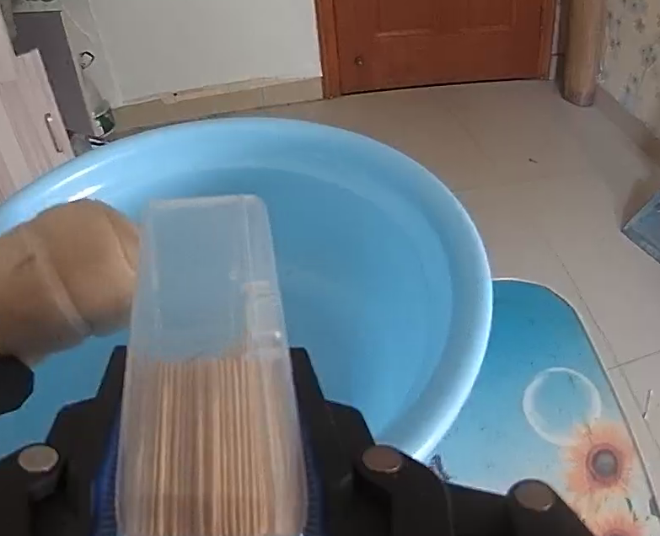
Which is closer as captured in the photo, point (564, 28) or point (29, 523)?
point (29, 523)

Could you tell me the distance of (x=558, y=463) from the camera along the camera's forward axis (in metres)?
0.234

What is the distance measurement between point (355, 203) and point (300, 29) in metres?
1.411

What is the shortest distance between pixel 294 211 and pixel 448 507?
239mm

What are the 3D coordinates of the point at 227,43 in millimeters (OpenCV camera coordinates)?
(-300, -699, 1480)

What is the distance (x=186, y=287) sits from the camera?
115 millimetres

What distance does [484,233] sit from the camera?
46.72 inches

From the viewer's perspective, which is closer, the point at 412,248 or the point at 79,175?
the point at 412,248

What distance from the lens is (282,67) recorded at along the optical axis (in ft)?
5.155

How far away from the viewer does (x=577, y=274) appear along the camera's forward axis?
108.1 cm

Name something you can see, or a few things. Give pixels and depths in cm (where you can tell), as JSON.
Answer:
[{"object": "blue printed table", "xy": [570, 415], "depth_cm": 25.4}, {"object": "clear toothpick box", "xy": [207, 415]}, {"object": "plush", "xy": [15, 306], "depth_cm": 12.4}]

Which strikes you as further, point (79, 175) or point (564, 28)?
point (564, 28)

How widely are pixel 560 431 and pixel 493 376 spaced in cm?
5.1

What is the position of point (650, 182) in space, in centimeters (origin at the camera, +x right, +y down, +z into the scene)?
(96.4, -21.9, 130.3)

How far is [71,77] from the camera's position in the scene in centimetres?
118.6

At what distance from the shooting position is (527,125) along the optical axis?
1526 millimetres

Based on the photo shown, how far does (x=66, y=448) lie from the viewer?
0.075 meters
